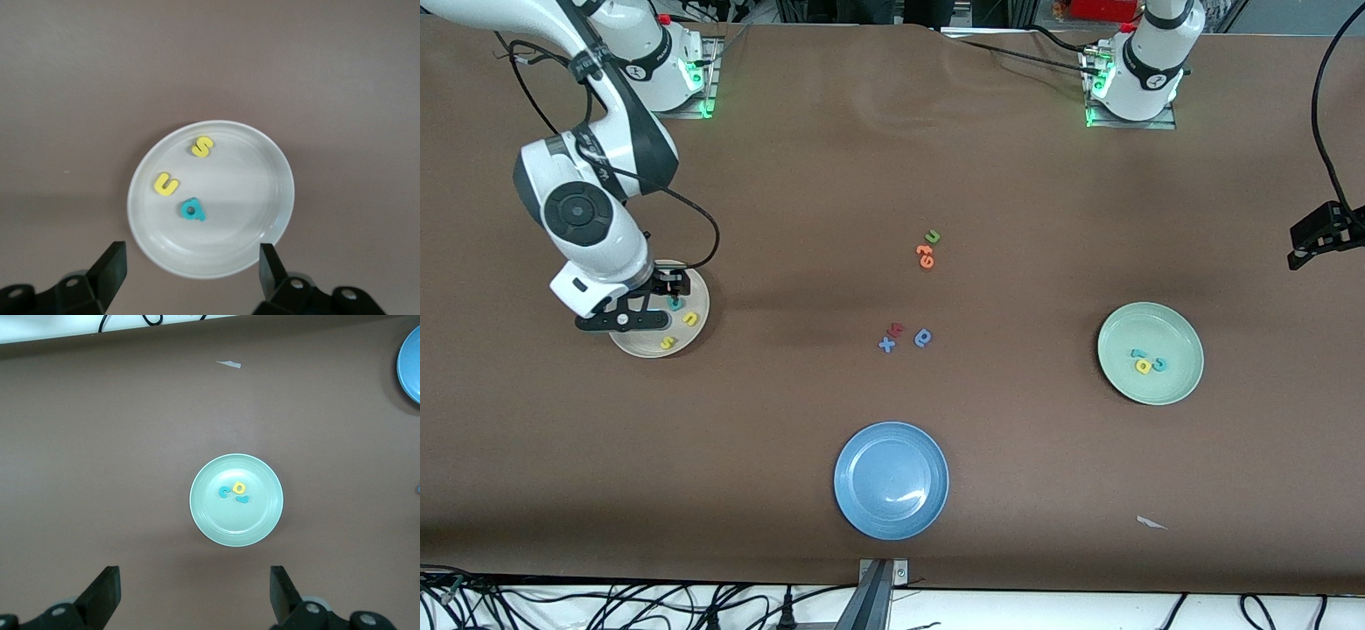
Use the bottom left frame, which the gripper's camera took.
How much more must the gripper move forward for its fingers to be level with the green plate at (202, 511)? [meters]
0.39
